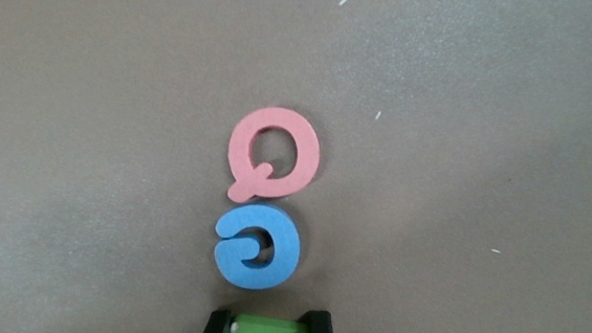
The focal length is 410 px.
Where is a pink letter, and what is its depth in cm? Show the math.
Location: (254, 182)
Endpoints: (228, 154), (319, 154)
Size in pixels = 319 − 228 = 91 px
True size ≈ 3.2 cm
Distance from the camera = focal length × true size ÷ size in pixels = 410 × 3.2 ÷ 91 = 14.4 cm
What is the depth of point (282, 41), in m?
0.147
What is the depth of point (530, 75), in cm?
14.8
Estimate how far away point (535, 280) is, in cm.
15.4
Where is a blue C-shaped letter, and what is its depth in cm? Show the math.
Location: (237, 248)
Endpoints: (257, 204), (257, 289)
Size in pixels = 289 − 204 = 85 px
True size ≈ 3.1 cm
Distance from the camera = focal length × true size ÷ size in pixels = 410 × 3.1 ÷ 85 = 15.0 cm
